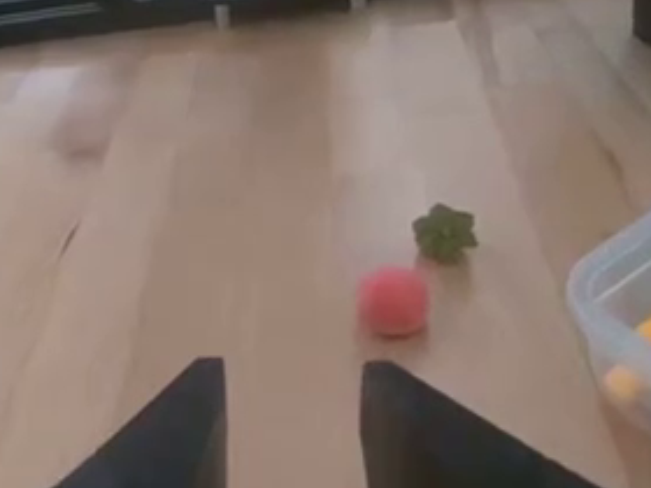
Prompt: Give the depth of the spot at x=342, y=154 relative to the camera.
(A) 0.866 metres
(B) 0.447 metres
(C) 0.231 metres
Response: (B)

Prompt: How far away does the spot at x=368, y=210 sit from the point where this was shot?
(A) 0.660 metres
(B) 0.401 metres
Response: (B)

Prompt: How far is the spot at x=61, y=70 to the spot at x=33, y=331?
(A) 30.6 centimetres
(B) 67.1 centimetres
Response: (A)

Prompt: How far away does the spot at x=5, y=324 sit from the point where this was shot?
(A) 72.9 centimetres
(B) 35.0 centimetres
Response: (B)

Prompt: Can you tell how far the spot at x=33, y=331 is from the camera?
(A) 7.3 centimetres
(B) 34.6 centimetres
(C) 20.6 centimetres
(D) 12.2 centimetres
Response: (B)

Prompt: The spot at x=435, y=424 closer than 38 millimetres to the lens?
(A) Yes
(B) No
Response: (B)

